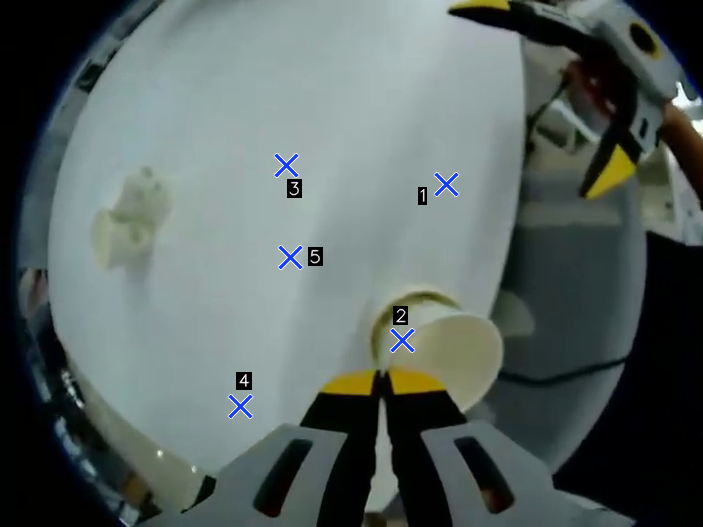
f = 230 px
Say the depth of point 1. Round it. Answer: ~23 cm
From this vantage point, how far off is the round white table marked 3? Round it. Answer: ~21 cm
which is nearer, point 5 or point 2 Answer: Point 2
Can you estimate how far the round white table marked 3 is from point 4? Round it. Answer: ~30 cm
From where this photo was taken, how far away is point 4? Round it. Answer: ~23 cm
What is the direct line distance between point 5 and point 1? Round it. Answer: ~18 cm
